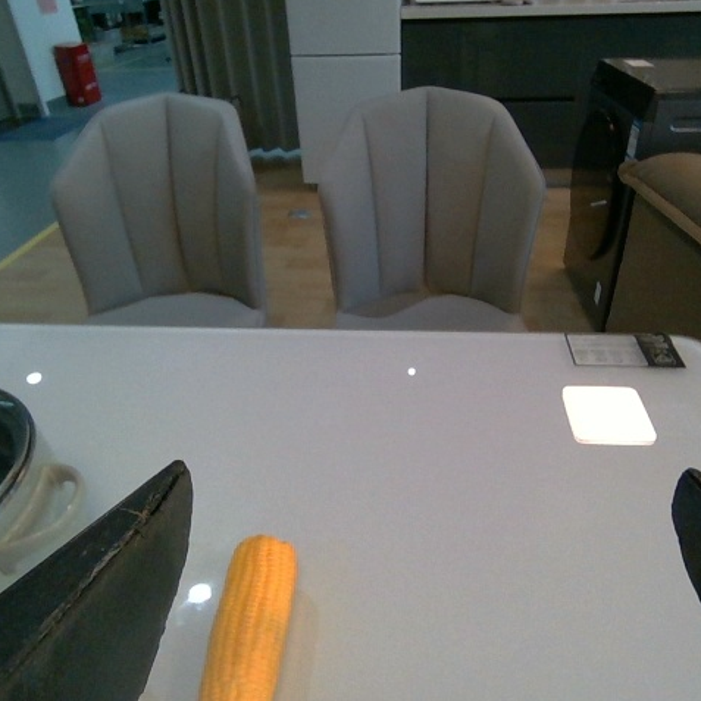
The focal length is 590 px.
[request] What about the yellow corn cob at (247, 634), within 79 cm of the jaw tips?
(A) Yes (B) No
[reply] (A)
